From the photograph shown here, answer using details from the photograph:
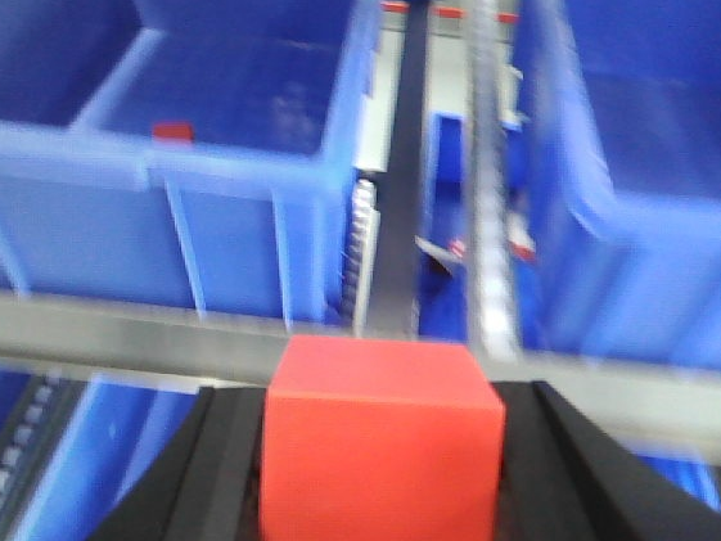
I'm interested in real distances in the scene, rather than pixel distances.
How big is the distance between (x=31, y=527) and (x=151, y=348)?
38.3 centimetres

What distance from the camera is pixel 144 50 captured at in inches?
30.74

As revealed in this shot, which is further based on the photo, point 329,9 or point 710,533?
point 329,9

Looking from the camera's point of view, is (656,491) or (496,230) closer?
(656,491)

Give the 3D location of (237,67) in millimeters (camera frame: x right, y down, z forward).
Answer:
(-149, -247, 766)

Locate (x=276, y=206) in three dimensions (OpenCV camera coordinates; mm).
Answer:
(-50, -39, 382)

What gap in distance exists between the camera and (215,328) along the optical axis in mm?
474

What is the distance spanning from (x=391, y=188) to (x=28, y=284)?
312 millimetres

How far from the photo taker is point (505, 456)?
9.4cm

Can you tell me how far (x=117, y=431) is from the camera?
86.7 cm

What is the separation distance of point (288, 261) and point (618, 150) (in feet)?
1.33

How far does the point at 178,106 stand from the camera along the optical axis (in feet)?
2.29

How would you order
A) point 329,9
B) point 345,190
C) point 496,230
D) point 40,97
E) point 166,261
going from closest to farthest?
point 345,190
point 166,261
point 496,230
point 40,97
point 329,9

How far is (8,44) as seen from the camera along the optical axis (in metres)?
0.59

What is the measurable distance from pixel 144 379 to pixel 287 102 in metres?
0.35

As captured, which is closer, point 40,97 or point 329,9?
point 40,97

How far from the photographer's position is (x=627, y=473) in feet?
0.27

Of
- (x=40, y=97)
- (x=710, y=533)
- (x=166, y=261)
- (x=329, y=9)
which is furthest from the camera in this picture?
(x=329, y=9)

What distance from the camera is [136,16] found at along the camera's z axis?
0.80 meters

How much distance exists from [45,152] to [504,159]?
41.4cm

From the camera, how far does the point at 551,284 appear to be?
45.9 centimetres

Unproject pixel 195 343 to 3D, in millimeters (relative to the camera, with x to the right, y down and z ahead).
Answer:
(-125, 55, 485)

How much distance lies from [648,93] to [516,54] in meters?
0.18
